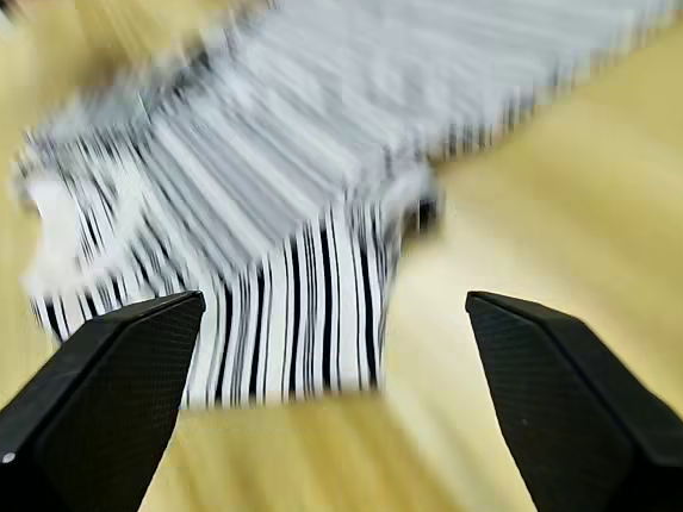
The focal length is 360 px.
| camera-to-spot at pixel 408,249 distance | 194 millimetres |
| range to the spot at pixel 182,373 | 89 millimetres |
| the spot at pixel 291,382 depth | 172 millimetres |
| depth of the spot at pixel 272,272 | 207 millimetres |
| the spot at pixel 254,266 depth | 213 millimetres |
